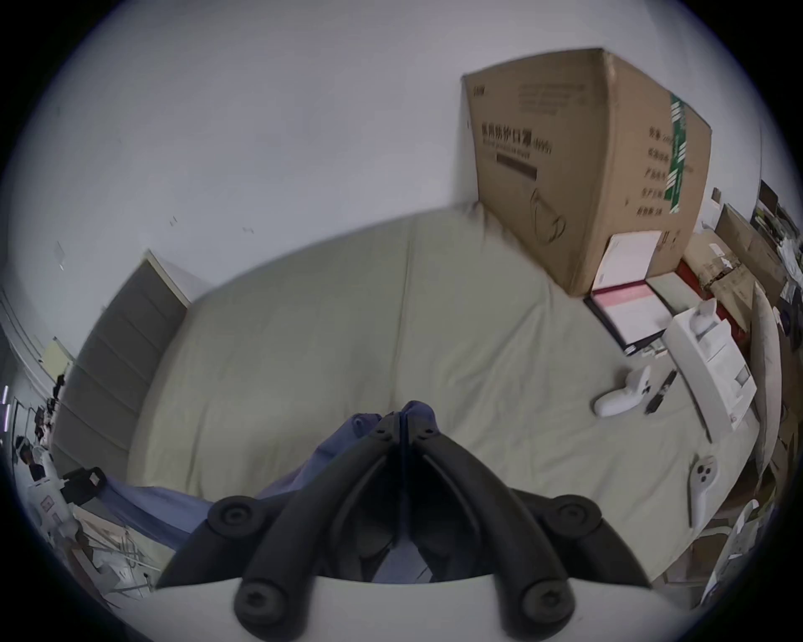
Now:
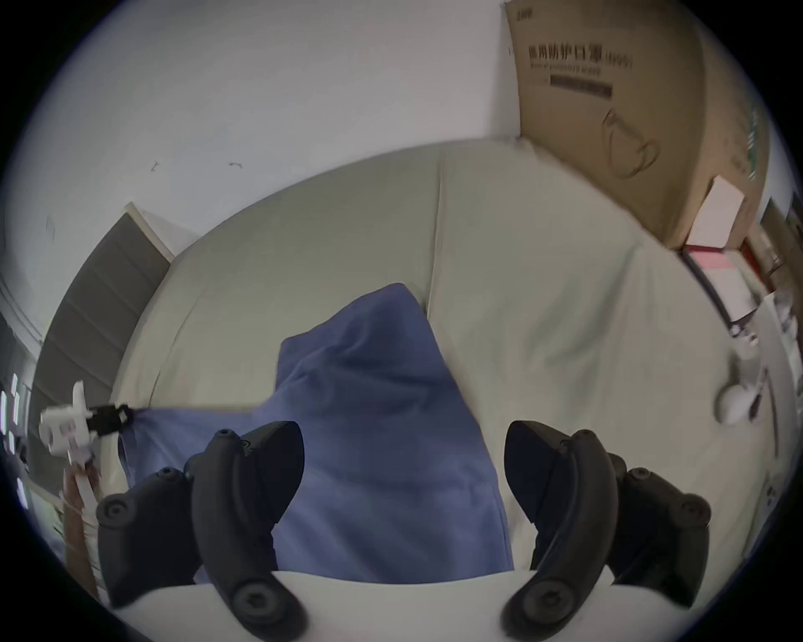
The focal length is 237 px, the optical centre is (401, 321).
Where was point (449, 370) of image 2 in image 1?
[404, 388]
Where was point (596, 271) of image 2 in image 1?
[498, 326]
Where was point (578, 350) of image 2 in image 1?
[474, 375]
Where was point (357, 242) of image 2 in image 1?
[353, 312]
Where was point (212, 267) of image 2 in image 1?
[240, 320]
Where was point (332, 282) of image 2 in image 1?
[340, 340]
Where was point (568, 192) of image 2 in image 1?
[498, 262]
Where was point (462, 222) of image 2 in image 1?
[418, 298]
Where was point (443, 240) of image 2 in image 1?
[405, 312]
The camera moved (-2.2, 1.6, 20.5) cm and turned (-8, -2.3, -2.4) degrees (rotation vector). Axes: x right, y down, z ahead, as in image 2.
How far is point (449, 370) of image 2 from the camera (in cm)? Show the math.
In image 1: (404, 388)
Lens distortion: small
With the camera's turn undone = (404, 388) rotated by (8, 2.3, 2.4) degrees = (411, 354)
Parallax in x = 411 - 449 = -38 px
Pixels from centre = 411 - 401 = 10 px
Depth = (focal length × move right - pixels from centre × move ahead) / parallax = (237 × (-2.2) - 10 × 20.5) / (-38) = (-521.4 - 205) / (-38) = -726.4 / (-38) = 19.1 cm
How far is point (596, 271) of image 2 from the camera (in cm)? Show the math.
In image 1: (498, 326)
Lens distortion: too large to triangulate
Depth ≈ 20.7 cm
